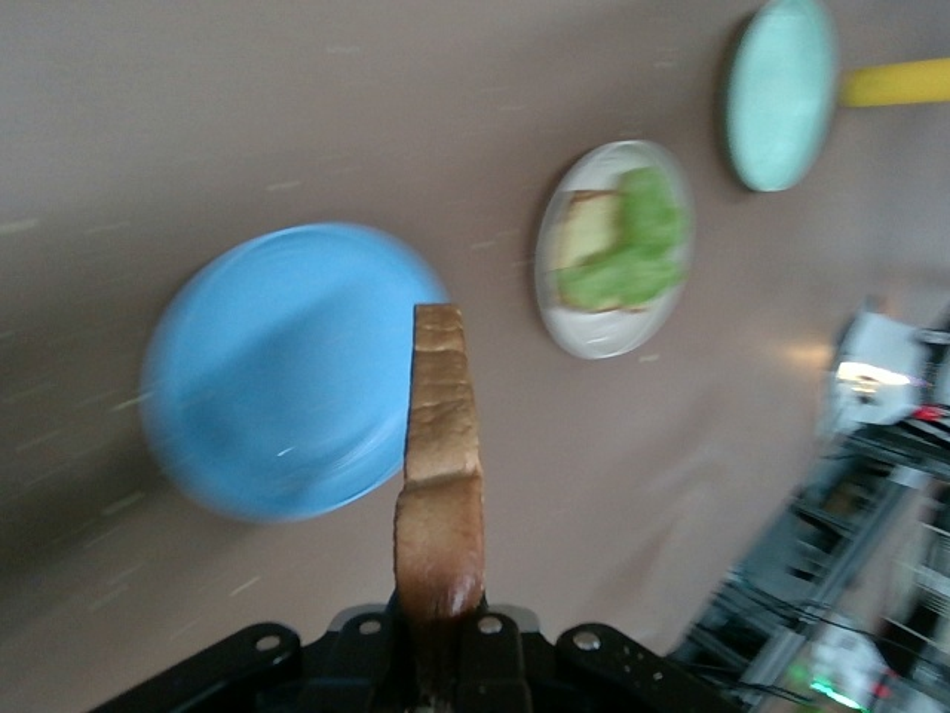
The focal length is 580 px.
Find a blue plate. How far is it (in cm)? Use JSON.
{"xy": [275, 382], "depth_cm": 38.2}
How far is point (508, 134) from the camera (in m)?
0.46
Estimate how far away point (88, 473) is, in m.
0.33
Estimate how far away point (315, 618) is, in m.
0.46
